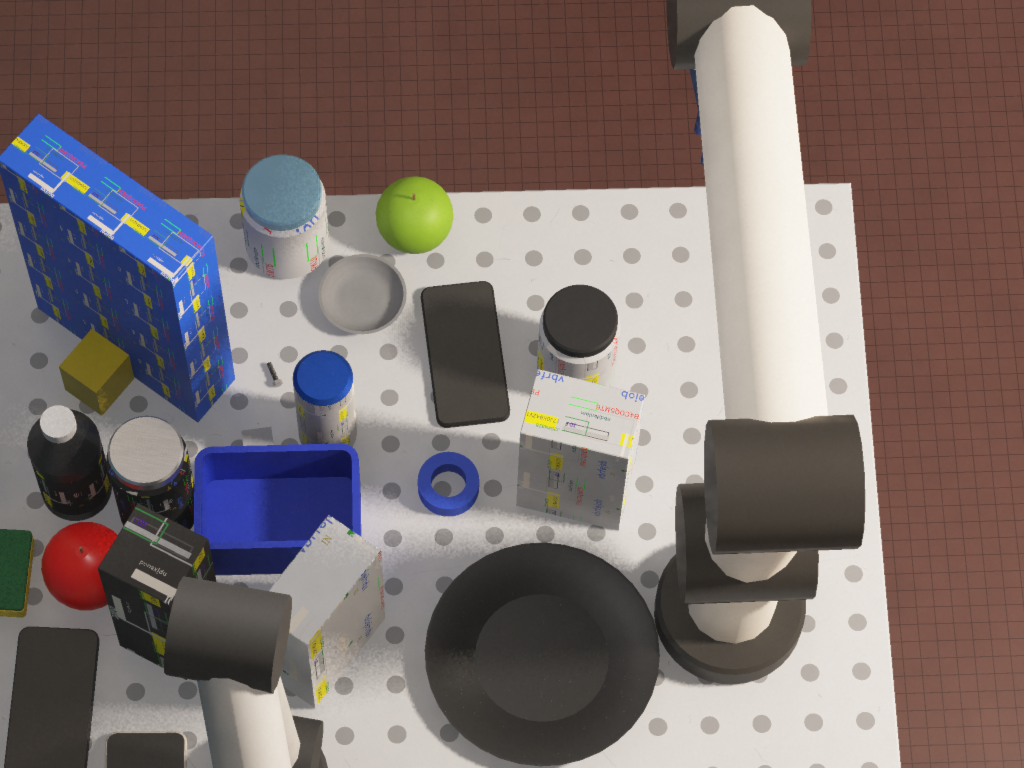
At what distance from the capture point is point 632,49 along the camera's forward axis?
3888 millimetres

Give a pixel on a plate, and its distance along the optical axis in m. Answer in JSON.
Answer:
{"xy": [542, 654], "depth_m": 2.884}

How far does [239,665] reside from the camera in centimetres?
230.9

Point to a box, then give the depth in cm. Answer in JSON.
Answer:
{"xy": [119, 265], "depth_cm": 274.7}

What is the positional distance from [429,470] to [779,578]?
38.9 centimetres

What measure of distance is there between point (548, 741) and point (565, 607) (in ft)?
0.419

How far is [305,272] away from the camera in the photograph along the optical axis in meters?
3.019

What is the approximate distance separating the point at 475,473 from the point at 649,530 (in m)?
0.165

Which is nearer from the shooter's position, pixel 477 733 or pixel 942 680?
pixel 477 733

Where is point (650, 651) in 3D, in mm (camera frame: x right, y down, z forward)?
(122, 236, 2875)

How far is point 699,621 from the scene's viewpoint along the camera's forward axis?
2.848 meters

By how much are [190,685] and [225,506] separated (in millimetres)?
170

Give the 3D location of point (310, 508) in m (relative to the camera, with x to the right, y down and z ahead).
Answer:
(-0.182, 0.112, 2.935)

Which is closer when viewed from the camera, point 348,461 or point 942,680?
point 348,461

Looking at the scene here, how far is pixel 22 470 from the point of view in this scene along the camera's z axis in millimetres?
2948

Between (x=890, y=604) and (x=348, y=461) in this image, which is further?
(x=890, y=604)

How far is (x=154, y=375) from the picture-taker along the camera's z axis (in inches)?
115.69

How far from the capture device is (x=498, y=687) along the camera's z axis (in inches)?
113.04

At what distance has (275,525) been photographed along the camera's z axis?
115.29 inches
